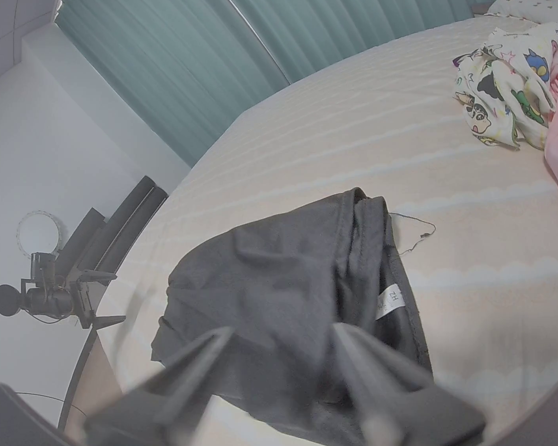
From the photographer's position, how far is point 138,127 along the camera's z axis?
1885mm

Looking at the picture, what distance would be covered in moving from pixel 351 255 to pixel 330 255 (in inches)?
0.70

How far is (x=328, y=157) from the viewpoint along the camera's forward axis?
32.5 centimetres

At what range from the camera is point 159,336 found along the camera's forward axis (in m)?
0.225

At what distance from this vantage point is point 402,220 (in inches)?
7.11

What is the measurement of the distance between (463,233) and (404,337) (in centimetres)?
10.0

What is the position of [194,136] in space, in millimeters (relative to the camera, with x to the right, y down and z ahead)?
(-911, -935, 2005)

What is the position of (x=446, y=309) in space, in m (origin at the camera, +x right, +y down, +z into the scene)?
(0.120, 0.061, 0.114)

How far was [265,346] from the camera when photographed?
14.9 cm

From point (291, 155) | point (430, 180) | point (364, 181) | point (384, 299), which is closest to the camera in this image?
point (384, 299)

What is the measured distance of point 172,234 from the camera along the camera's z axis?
52.3cm

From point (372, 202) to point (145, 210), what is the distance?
7.606ft

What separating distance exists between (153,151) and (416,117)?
98.50 inches

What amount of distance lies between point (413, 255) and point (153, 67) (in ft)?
7.511

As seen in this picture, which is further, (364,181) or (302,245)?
(364,181)

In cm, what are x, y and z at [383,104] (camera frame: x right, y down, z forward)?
(20.3, -22.9, 33.7)

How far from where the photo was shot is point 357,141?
12.14 inches

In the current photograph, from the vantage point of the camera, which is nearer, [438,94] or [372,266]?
[372,266]

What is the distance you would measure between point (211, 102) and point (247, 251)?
1890mm

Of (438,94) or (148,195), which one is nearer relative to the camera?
(438,94)

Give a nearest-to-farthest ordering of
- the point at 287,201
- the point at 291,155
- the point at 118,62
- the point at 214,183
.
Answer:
1. the point at 287,201
2. the point at 291,155
3. the point at 214,183
4. the point at 118,62

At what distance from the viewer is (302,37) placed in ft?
3.453

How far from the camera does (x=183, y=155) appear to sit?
227.7 centimetres
